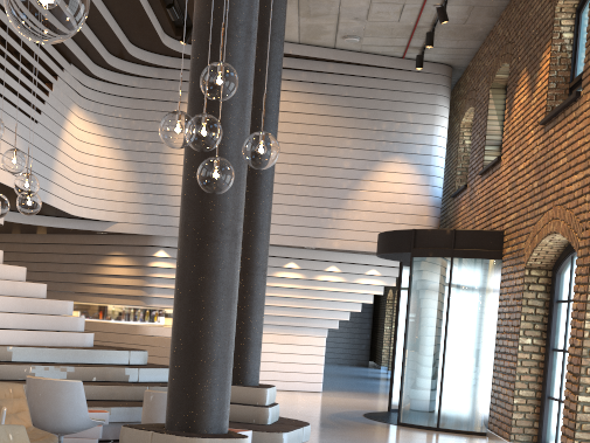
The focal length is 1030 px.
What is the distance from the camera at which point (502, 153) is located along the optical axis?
49.7 feet

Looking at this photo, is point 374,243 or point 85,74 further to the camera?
point 374,243

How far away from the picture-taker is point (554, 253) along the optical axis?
12.5m

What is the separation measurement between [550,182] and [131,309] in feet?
31.6

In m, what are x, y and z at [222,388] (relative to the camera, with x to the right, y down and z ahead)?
(-0.41, 0.96, 5.90)

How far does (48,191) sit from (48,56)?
198 cm

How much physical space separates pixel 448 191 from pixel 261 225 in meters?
10.8

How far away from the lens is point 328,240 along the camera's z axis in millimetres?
18737

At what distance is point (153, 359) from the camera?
61.0 feet

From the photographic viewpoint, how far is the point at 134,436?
19.0ft

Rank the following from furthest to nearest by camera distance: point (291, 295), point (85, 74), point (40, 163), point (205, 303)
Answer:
point (291, 295)
point (85, 74)
point (40, 163)
point (205, 303)

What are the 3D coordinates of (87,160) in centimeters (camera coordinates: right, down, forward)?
(-352, -104, 1751)

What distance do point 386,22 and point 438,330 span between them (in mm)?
5299

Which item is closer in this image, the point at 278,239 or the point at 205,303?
the point at 205,303

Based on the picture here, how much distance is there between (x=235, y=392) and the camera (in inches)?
396

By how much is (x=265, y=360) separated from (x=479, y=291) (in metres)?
6.44

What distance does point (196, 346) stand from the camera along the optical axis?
5.86 m

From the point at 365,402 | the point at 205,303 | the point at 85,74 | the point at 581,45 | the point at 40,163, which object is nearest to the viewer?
the point at 205,303

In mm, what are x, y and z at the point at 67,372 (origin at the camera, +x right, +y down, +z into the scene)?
(-2452, 1611, 10877)

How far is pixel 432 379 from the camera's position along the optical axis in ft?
47.3

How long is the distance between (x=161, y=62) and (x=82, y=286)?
14.7 feet

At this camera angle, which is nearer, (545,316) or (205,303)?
(205,303)

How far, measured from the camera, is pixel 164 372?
38.9 ft
